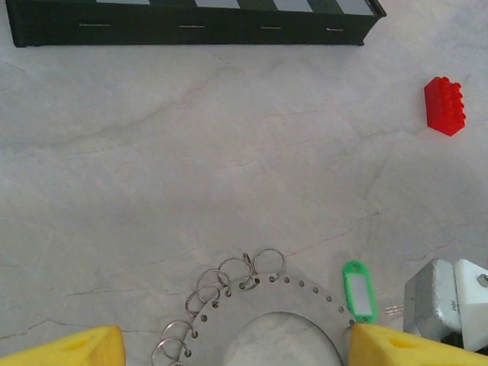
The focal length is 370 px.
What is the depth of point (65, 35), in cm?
28.1
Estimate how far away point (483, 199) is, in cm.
37.4
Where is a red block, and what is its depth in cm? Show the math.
Position in the image: (447, 117)
Opposite edges: (442, 77), (448, 135)
Apparent size = √((448 − 442)² + (135 − 77)²) = 58 px
Actual size ≈ 6.5 cm
Distance = focal length × actual size / apparent size = 370 × 6.5 / 58 = 41.5 cm
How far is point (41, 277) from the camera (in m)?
0.214
